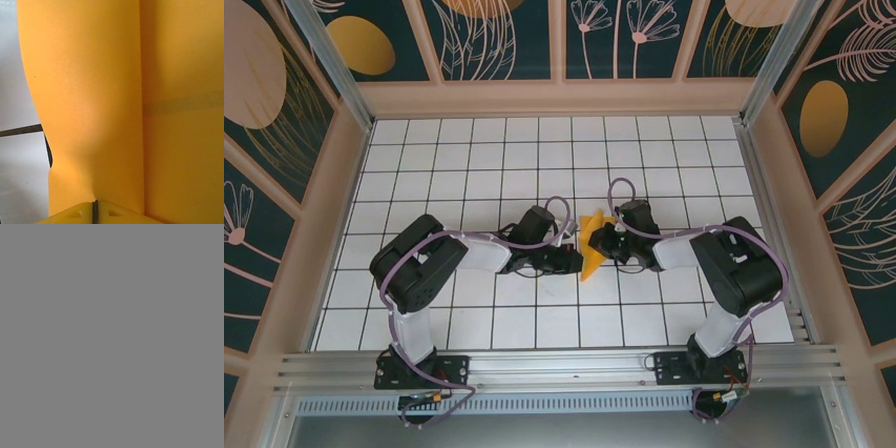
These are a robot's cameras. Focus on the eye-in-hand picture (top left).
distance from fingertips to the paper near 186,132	0.050m
